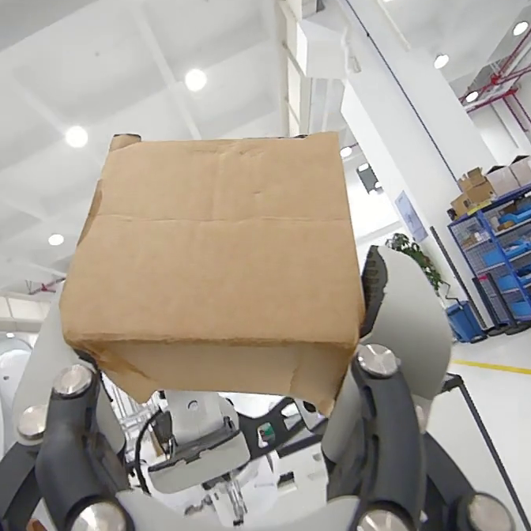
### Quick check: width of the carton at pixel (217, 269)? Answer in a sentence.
Edge to edge, the carton at pixel (217, 269) spans 8.0 cm.

